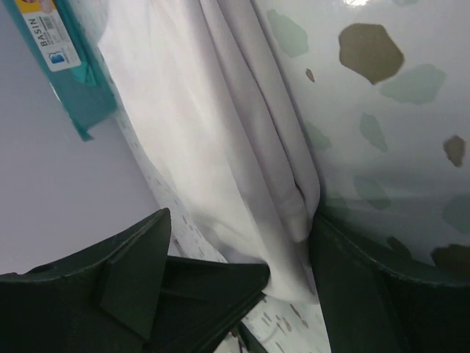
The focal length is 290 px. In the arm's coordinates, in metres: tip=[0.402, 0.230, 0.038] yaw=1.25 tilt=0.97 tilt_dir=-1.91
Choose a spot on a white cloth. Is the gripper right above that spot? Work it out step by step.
White cloth: pixel (255, 201)
Going straight down, the gripper lands at: (284, 189)
Error right in the image ≈ 0.010 m (as if seen from straight overhead; perspective puts the point's pixel left of the landing spot)
Error up in the image ≈ 0.021 m (as if seen from straight overhead; perspective puts the point's pixel below the landing spot)
Image right, in the arm's axes = (cos(yaw), sin(yaw)) = (cos(1.25), sin(1.25)) = (0.315, 0.949)
Image up, in the arm's axes = (-sin(yaw), cos(yaw)) = (-0.949, 0.315)
Move = error right · image right + error up · image up = 0.010 · (0.315, 0.949) + 0.021 · (-0.949, 0.315) = (-0.017, 0.016) m
Goal = tip + move = (0.402, 0.230) + (-0.017, 0.016) = (0.385, 0.246) m
Distance to move = √((-0.017)² + 0.016²) = 0.023 m
Lined up (within 0.02 m)? 0.023 ≥ 0.02, so no
